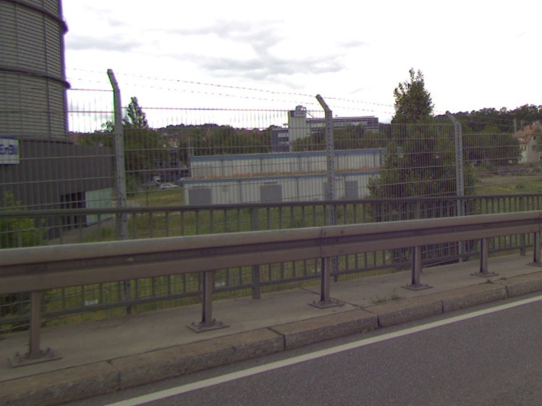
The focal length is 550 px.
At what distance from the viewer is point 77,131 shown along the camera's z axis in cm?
533

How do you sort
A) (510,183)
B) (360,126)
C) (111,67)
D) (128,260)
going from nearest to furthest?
(111,67) → (360,126) → (510,183) → (128,260)

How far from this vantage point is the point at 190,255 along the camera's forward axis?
90.3 feet

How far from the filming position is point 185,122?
587 cm

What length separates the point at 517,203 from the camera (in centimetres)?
854

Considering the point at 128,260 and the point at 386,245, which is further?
the point at 128,260

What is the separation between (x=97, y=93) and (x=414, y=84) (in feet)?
24.5

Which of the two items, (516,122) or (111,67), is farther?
(516,122)

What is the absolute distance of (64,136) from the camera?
17.4 feet

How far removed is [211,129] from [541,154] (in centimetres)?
630

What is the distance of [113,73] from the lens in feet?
18.7

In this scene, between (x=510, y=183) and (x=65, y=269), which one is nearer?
(x=510, y=183)

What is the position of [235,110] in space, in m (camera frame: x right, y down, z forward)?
(-0.37, -1.00, 6.28)

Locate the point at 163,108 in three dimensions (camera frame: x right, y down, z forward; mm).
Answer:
(-1061, -927, 5799)

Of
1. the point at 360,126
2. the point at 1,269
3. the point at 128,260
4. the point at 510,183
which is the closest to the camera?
the point at 360,126

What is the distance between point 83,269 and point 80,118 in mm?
30325

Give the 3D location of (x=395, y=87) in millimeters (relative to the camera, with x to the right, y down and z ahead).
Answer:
(2611, -2340, 11278)

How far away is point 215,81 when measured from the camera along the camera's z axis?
6.25m

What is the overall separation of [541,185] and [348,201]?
15.3 ft

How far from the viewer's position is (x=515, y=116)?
915 centimetres

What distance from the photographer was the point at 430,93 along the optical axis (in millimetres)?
11223

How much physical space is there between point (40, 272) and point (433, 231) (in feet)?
99.0

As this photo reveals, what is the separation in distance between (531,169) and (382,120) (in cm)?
358
